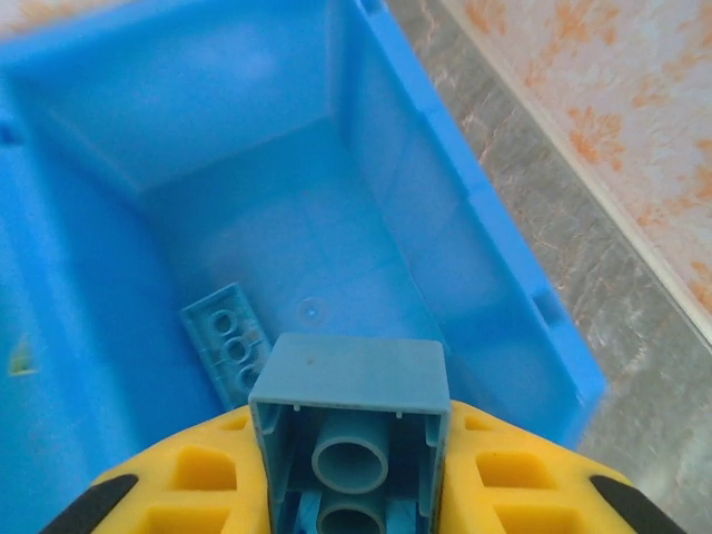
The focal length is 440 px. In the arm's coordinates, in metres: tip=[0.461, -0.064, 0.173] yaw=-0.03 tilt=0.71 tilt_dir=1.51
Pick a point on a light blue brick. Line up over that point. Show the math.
Light blue brick: pixel (350, 384)
Going straight down, the gripper lands at: (362, 426)
Gap right in the picture ≈ -0.002 m
Gap up in the picture ≈ 0.010 m
Picture right, in the arm's axes = (cos(yaw), sin(yaw)) = (cos(-0.03), sin(-0.03)) = (1.000, -0.030)
Picture up, in the arm's axes = (-sin(yaw), cos(yaw)) = (0.030, 1.000)
Move = gap right × picture right + gap up × picture up = -0.002 × (1.000, -0.030) + 0.010 × (0.030, 1.000) = (-0.002, 0.010) m
New position = tip + move = (0.461, -0.064) + (-0.002, 0.010) = (0.459, -0.054) m
Length of the move = √((-0.002)² + 0.010²) = 0.010 m
Lined up already (within 0.02 m)? 0.010 < 0.02, so yes
